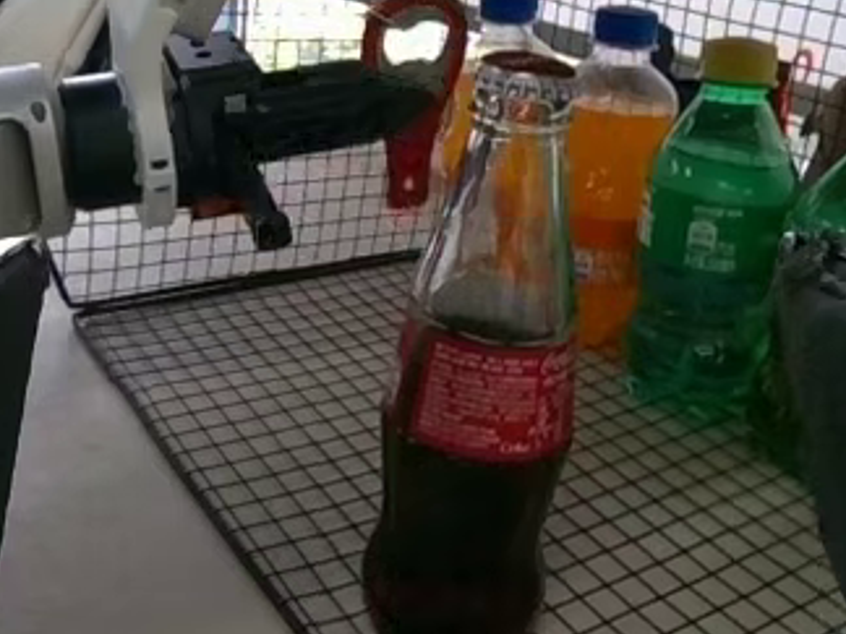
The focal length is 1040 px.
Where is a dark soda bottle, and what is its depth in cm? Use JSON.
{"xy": [479, 408], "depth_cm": 28.9}
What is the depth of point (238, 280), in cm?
53.8
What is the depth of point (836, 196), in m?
0.38
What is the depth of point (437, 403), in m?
0.29
